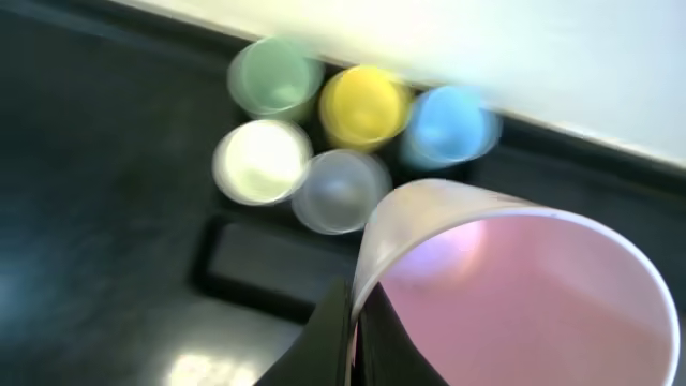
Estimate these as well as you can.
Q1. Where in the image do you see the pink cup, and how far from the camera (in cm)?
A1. (515, 290), 13.6 cm

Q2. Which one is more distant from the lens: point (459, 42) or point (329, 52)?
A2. Point (329, 52).

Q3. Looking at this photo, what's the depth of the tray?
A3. ~37.5 cm.

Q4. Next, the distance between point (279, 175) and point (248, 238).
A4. ~10.3 cm.

